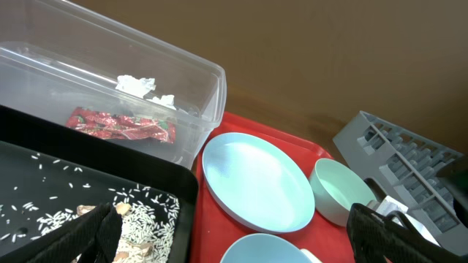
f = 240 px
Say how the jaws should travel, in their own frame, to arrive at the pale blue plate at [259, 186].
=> right: 1.5 inches, down: 6.3 inches, forward: 8.6 inches
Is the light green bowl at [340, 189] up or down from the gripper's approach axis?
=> down
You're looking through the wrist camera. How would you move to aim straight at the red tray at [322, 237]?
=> right: 5.0 inches, down: 8.3 inches
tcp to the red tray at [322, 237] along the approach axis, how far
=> 6.5 inches
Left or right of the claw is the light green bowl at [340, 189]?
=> right
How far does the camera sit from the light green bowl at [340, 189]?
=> 17.0 inches
